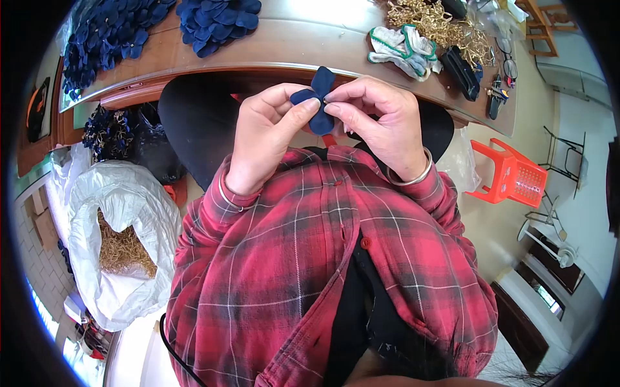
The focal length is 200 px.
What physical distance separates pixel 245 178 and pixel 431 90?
33.0cm

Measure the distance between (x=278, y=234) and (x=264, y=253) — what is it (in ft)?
0.071

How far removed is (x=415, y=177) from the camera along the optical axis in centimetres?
20.8

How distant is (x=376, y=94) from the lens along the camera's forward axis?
161 mm

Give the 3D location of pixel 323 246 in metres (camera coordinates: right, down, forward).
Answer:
(0.004, 0.049, 0.159)

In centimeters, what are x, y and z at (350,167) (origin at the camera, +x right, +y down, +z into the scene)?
(4.8, -2.9, 29.3)

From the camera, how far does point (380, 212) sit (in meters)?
0.189

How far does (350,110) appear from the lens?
18.5 cm

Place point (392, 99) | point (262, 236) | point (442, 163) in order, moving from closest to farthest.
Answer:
point (392, 99)
point (262, 236)
point (442, 163)

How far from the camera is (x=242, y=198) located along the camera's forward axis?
21.5 centimetres

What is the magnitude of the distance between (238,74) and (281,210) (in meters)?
0.313

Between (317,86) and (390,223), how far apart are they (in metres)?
0.151

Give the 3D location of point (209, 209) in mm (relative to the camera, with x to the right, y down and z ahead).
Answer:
(-139, 29, 227)

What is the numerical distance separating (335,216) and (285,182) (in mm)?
123

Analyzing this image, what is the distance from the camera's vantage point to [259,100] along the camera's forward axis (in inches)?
6.99

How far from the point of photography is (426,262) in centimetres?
15.5

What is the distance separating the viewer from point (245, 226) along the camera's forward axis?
0.708 feet

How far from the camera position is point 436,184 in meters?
0.226

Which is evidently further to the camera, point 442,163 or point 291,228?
point 442,163

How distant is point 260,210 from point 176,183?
62.9 centimetres

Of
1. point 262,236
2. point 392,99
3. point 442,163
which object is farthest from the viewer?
point 442,163

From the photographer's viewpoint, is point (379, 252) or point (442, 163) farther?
point (442, 163)

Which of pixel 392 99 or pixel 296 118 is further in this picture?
pixel 296 118
